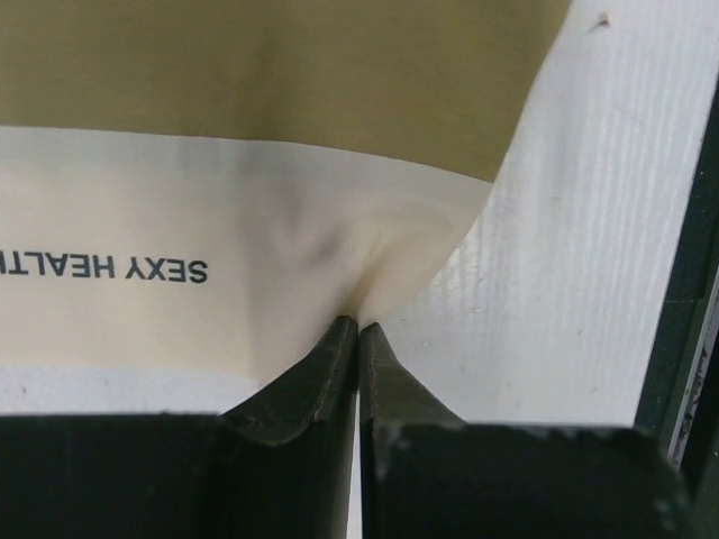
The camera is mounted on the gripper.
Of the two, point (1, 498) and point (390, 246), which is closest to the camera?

Point (1, 498), by the look of it.

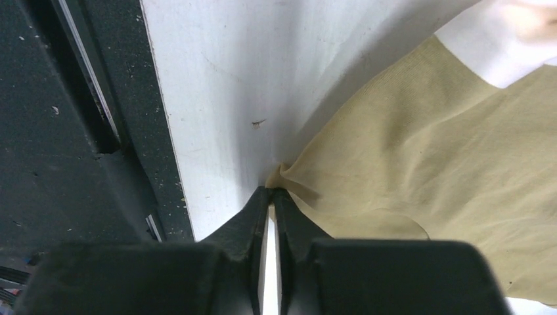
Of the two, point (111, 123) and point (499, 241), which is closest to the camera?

Point (111, 123), by the look of it.

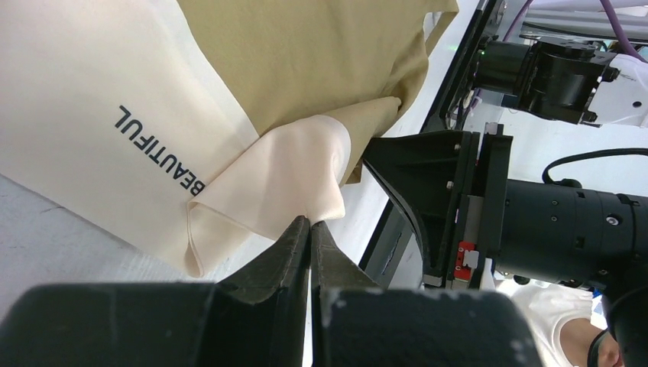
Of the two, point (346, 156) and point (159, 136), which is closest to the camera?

Point (159, 136), by the look of it.

